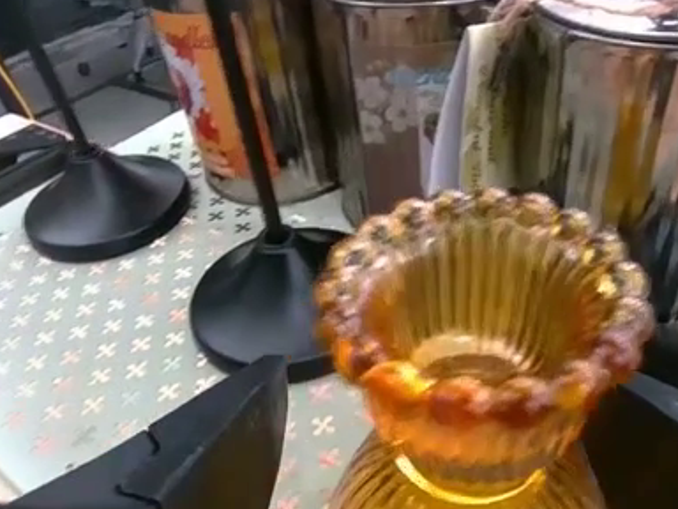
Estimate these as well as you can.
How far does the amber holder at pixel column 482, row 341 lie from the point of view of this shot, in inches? 3.3 inches
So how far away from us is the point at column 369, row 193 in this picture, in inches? 8.2 inches
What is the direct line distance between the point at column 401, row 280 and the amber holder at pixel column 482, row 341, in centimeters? 1.7 centimeters
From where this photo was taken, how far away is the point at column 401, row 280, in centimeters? 7.9 centimeters
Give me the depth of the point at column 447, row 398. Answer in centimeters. 5.7 centimeters
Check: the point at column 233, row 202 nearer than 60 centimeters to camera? yes
